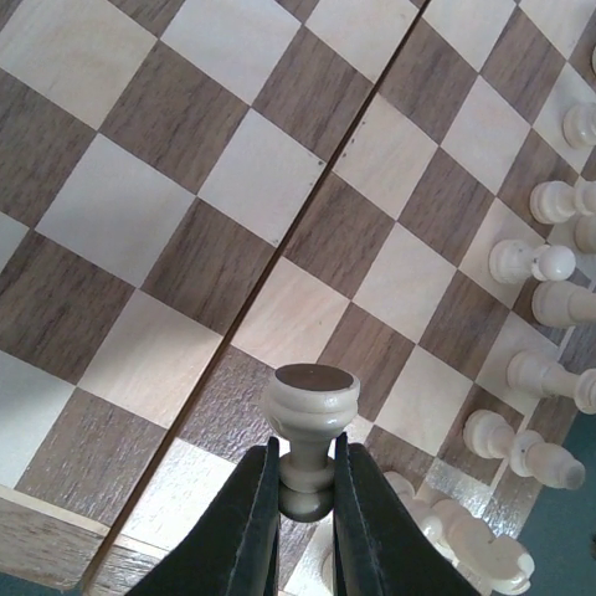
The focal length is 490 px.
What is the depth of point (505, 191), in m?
0.176
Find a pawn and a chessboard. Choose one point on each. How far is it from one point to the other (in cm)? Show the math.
Pawn: at (514, 261), depth: about 16.8 cm
Chessboard: at (160, 211), depth: about 13.4 cm
Difference in the image plane: about 11.3 cm
Depth difference = 16.8 - 13.4 = 3.4 cm
Straight-line distance = sqrt(difference in the image plane^2 + depth difference^2) = sqrt(11.3^2 + 3.4^2) = 11.8 cm
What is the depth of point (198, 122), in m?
0.136
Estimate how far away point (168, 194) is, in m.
0.135
